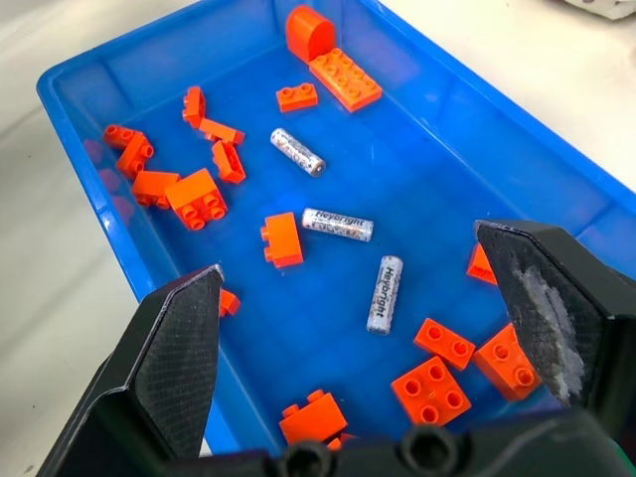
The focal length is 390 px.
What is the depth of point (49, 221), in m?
0.26
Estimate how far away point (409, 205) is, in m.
0.26
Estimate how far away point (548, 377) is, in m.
0.07
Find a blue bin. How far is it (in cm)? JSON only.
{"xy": [89, 69], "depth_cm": 26.6}
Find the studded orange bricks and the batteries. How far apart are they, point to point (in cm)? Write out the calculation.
Studded orange bricks: at (194, 199), depth ≈ 23.9 cm
Batteries: at (384, 294), depth ≈ 21.8 cm
Gap in the image plane ≈ 12.5 cm
Depth gap = 23.9 - 21.8 = 2.1 cm
Distance = √(gap in the image plane² + depth gap²) = √(12.5² + 2.1²) = 12.7 cm
